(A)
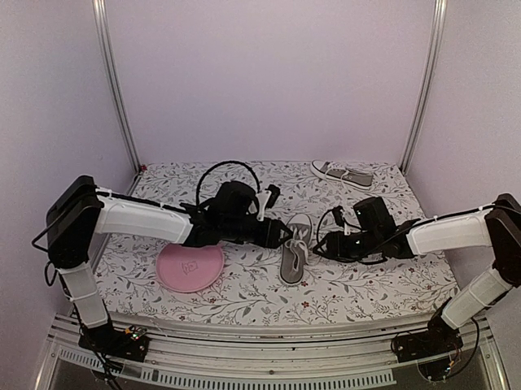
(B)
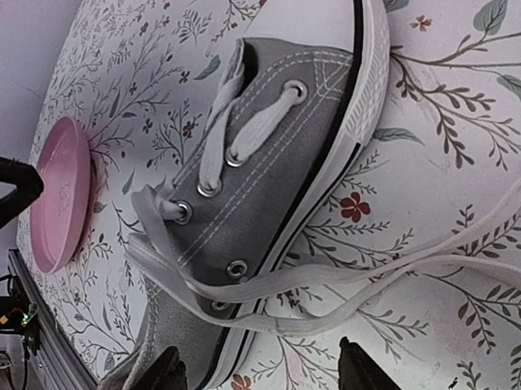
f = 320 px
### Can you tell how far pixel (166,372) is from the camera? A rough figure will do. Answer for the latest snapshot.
3 inches

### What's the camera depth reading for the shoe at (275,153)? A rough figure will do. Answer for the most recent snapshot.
5 inches

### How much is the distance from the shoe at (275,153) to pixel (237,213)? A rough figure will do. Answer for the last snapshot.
1 inch

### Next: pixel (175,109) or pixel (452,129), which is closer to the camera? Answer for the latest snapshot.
pixel (452,129)

